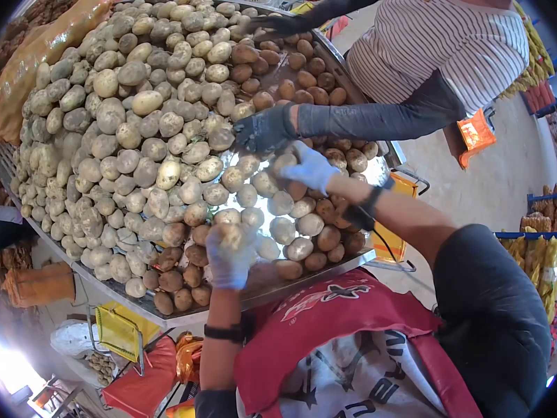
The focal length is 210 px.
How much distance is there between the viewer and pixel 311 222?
1.579ft

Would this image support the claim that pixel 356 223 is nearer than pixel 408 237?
No

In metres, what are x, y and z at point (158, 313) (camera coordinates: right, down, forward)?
(-0.301, 0.263, 0.428)

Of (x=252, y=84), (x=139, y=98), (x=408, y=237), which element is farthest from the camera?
(x=252, y=84)

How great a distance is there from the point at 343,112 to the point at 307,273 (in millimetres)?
367

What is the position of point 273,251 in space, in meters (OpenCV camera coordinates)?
(-0.010, 0.096, 0.481)

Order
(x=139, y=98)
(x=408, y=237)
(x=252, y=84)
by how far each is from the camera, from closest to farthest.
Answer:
(x=408, y=237) → (x=139, y=98) → (x=252, y=84)

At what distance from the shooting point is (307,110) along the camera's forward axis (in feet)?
1.178

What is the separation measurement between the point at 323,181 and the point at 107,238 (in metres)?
0.525

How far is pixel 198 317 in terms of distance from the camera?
42.9 centimetres

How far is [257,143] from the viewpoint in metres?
0.421

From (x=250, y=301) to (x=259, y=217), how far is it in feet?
0.687

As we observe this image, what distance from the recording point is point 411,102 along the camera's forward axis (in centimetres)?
28.0

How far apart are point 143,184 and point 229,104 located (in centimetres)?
27.1

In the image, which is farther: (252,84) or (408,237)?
(252,84)

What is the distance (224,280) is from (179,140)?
0.313m

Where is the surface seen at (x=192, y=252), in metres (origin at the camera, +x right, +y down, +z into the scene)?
(-0.187, 0.096, 0.435)

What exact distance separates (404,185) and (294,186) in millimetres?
407

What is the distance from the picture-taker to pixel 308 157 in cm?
39.9

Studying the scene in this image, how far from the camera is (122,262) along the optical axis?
0.409m

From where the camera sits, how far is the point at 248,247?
0.406 meters

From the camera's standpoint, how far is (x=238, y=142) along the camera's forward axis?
1.422ft

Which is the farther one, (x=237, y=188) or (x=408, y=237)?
(x=237, y=188)
